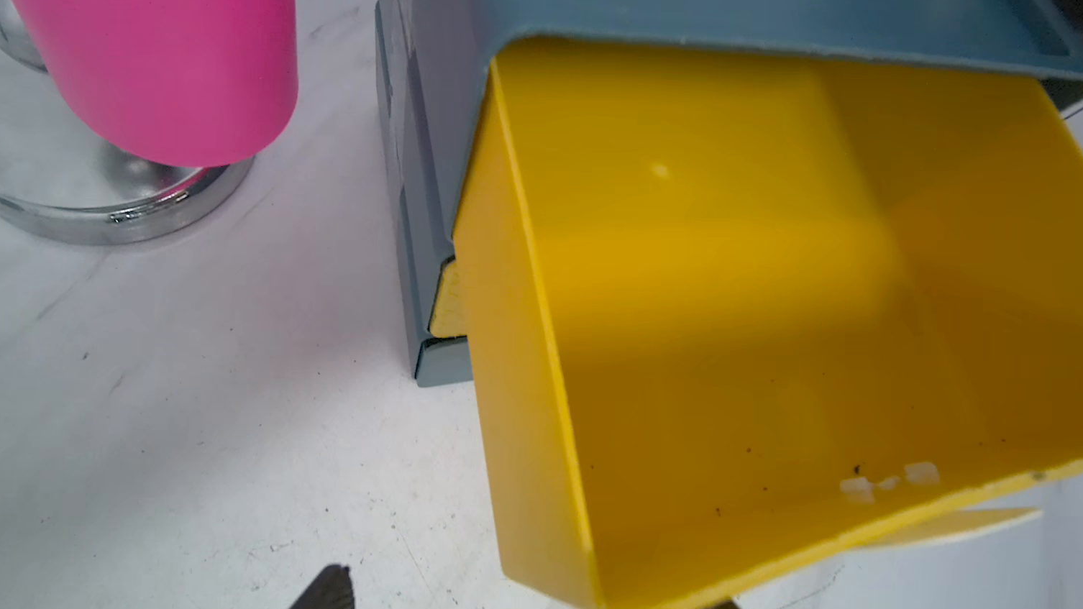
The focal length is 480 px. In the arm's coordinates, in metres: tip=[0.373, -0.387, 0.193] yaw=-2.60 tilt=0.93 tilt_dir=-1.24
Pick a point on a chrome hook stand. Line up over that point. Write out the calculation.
Chrome hook stand: pixel (84, 172)
Spot straight below the gripper: (404, 556)
Gap right in the image ≈ -0.183 m
Gap up in the image ≈ 0.172 m
Image right, in the arm's axes = (cos(yaw), sin(yaw)) = (cos(-2.60), sin(-2.60)) = (-0.857, -0.516)
Image up, in the arm's axes = (-sin(yaw), cos(yaw)) = (0.516, -0.857)
Move = gap right * image right + gap up * image up = -0.183 * (-0.857, -0.516) + 0.172 * (0.516, -0.857) = (0.246, -0.053) m
Target = tip + move = (0.373, -0.387) + (0.246, -0.053) = (0.619, -0.440) m
Length of the move = sqrt(0.246^2 + (-0.053)^2) = 0.252 m
Lined up before the move (within 0.02 m)? 0.252 >= 0.02, so no
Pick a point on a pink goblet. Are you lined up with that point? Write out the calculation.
Pink goblet: pixel (146, 14)
Spot straight below the gripper: (404, 556)
Gap right in the image ≈ -0.097 m
Gap up in the image ≈ 0.127 m
Image right, in the arm's axes = (cos(yaw), sin(yaw)) = (cos(-2.60), sin(-2.60)) = (-0.857, -0.516)
Image up, in the arm's axes = (-sin(yaw), cos(yaw)) = (0.516, -0.857)
Move = gap right * image right + gap up * image up = -0.097 * (-0.857, -0.516) + 0.127 * (0.516, -0.857) = (0.149, -0.059) m
Target = tip + move = (0.373, -0.387) + (0.149, -0.059) = (0.522, -0.446) m
Length of the move = sqrt(0.149^2 + (-0.059)^2) = 0.160 m
Lined up (within 0.02 m)? 0.160 >= 0.02, so no
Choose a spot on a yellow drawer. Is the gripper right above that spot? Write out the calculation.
Yellow drawer: pixel (757, 321)
Spot straight below the gripper: (404, 556)
Gap right in the image ≈ 0.102 m
Gap up in the image ≈ 0.072 m
Image right, in the arm's axes = (cos(yaw), sin(yaw)) = (cos(-2.60), sin(-2.60)) = (-0.857, -0.516)
Image up, in the arm's axes = (-sin(yaw), cos(yaw)) = (0.516, -0.857)
Move = gap right * image right + gap up * image up = 0.102 * (-0.857, -0.516) + 0.072 * (0.516, -0.857) = (-0.050, -0.114) m
Target = tip + move = (0.373, -0.387) + (-0.050, -0.114) = (0.323, -0.501) m
Length of the move = sqrt((-0.050)^2 + (-0.114)^2) = 0.124 m
Lined up (within 0.02 m)? 0.124 >= 0.02, so no
